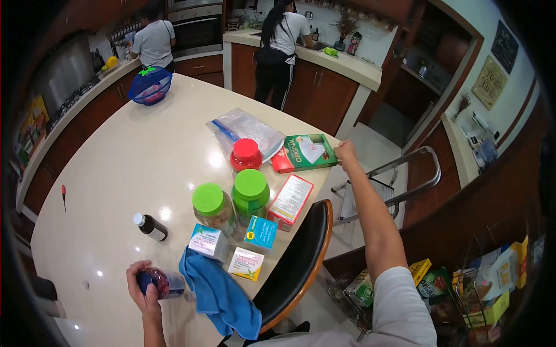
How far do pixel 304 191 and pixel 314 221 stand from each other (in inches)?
3.51

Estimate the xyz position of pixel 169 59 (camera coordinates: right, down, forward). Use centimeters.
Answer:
(-109.7, -114.0, 123.4)

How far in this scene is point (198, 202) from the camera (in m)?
0.28

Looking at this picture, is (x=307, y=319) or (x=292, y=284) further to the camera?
(x=307, y=319)

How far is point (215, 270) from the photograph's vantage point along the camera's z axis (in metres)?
0.33

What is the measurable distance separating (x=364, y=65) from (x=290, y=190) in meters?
1.97

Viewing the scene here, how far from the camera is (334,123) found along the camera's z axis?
1795mm

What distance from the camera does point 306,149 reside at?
22.48 inches

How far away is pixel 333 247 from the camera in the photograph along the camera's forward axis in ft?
4.50

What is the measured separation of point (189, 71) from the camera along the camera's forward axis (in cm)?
175.5

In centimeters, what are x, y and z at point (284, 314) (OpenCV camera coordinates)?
(0.9, 29.2, 28.9)

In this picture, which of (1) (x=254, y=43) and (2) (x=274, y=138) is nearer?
(2) (x=274, y=138)

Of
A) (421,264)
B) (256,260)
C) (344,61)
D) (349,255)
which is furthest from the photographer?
(344,61)

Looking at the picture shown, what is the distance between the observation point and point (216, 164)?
20.17 inches

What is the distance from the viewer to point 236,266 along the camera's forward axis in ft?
0.87

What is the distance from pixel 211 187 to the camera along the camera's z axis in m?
0.30

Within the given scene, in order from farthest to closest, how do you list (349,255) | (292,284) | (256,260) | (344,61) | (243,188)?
(344,61)
(349,255)
(292,284)
(243,188)
(256,260)

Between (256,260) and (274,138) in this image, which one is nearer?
(256,260)

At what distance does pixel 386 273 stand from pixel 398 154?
2375mm

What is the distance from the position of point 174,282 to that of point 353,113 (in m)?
1.88

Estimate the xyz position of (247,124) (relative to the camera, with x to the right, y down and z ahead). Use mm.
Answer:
(-116, -182, 614)

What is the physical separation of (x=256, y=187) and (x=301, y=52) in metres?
1.46

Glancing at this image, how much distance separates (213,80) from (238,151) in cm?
210.6
